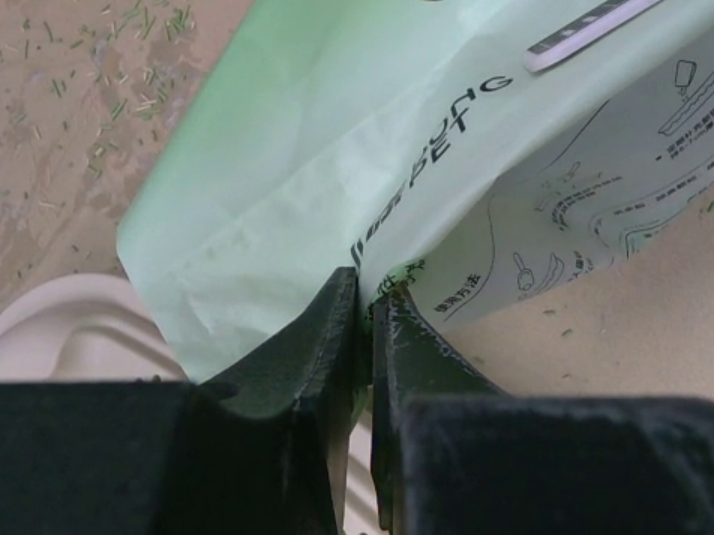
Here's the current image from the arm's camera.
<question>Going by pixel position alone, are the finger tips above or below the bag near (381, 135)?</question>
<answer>Below</answer>
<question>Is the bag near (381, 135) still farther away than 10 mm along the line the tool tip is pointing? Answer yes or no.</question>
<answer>Yes</answer>
